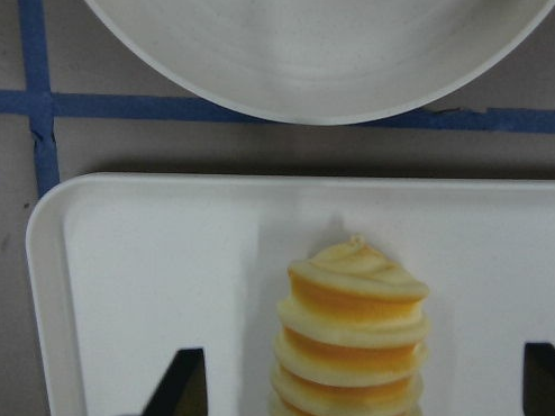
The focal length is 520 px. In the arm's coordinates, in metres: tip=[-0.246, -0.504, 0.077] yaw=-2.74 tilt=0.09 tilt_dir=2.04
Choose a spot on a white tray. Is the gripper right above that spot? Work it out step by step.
White tray: at (152, 267)
Going straight down, the gripper lands at: (352, 297)
Error right in the image ≈ -0.088 m
Error up in the image ≈ -0.001 m
Image right, in the arm's axes = (cos(yaw), sin(yaw)) = (cos(-2.74), sin(-2.74)) = (-0.920, -0.391)
Image up, in the arm's axes = (-sin(yaw), cos(yaw)) = (0.391, -0.920)
Move = error right · image right + error up · image up = -0.088 · (-0.920, -0.391) + (-0.001) · (0.391, -0.920) = (0.081, 0.035) m
Goal = tip + move = (-0.246, -0.504) + (0.081, 0.035) = (-0.165, -0.469) m
Distance to move = √(0.081² + 0.035²) = 0.088 m
Lined up (within 0.02 m)? 0.088 ≥ 0.02, so no
